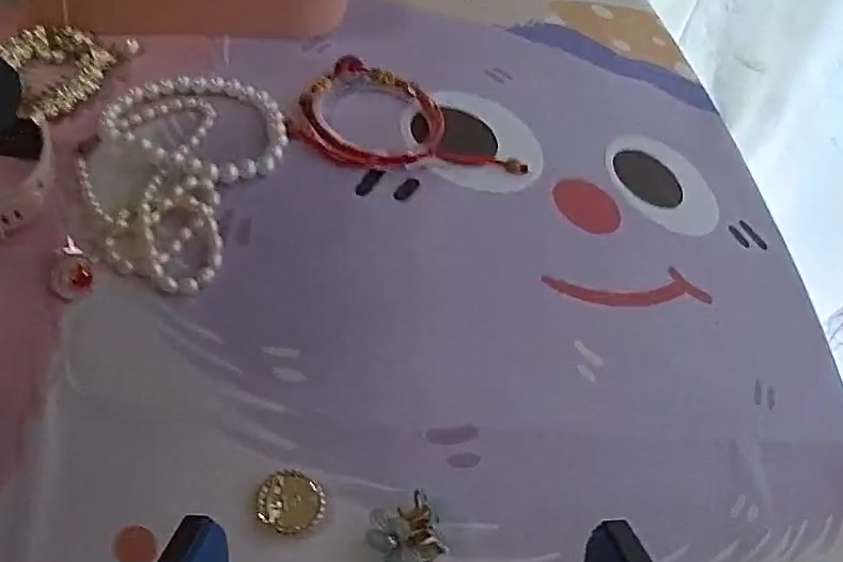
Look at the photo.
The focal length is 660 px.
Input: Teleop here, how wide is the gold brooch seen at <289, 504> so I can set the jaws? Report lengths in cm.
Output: Approximately 2.0 centimetres
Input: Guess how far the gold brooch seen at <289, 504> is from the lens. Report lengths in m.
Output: Approximately 0.187 metres
